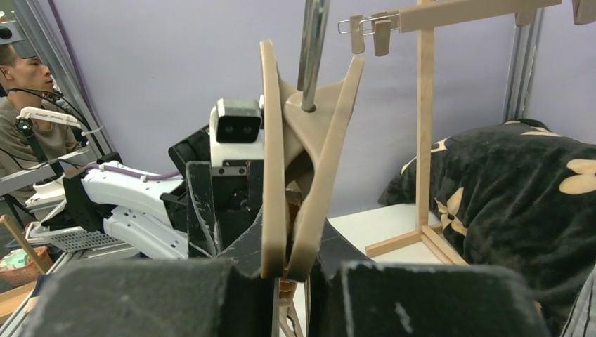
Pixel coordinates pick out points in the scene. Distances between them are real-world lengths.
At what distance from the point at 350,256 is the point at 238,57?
667 mm

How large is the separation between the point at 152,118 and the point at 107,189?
291 millimetres

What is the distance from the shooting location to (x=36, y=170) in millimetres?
681

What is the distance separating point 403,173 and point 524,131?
0.876 ft

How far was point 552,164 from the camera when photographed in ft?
1.638

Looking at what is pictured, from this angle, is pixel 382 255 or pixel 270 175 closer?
pixel 270 175

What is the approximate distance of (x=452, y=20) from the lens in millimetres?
455

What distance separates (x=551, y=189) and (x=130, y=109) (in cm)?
83.5

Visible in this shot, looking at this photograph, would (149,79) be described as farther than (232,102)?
Yes

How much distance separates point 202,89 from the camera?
695 millimetres

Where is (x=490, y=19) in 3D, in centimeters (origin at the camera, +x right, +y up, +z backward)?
(44.3, 34.2, -68.5)

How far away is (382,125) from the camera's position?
77.8 cm

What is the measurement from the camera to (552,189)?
471mm

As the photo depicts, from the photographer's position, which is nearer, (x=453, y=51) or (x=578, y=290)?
(x=578, y=290)

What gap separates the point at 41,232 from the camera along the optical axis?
33.04 inches

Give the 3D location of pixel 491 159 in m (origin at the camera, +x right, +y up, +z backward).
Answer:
(0.371, 0.020, -0.574)

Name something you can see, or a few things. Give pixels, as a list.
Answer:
- bare wooden hanger (273,155)

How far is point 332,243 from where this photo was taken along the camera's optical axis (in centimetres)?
8.8
